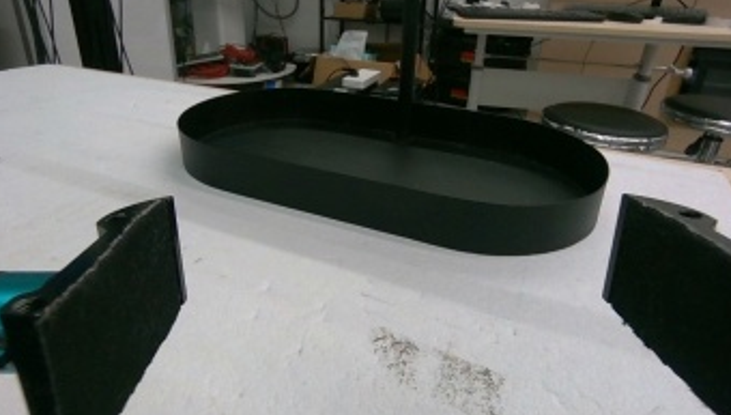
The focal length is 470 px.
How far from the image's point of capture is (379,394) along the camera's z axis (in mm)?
161

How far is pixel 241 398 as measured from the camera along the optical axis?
156 mm

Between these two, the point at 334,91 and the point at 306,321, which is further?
the point at 334,91

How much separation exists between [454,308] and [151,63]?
2.091 metres

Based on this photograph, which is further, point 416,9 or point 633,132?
point 633,132

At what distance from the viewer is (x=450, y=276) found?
225mm

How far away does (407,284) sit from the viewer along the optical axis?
0.715 ft

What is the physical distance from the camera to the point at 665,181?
0.345 meters

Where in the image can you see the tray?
(394, 170)

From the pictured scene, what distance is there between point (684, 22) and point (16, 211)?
1749 millimetres

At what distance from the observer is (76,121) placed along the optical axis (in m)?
0.414

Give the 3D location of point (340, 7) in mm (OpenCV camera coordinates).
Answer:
(-154, -1230, 2838)

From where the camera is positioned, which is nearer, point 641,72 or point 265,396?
point 265,396

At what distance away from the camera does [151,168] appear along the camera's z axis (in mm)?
325

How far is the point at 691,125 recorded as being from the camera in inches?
51.09

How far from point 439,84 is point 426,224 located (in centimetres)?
253.4

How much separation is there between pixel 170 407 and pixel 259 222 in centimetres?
12.6

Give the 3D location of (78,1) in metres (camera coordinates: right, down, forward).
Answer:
(-0.646, -0.465, 1.003)
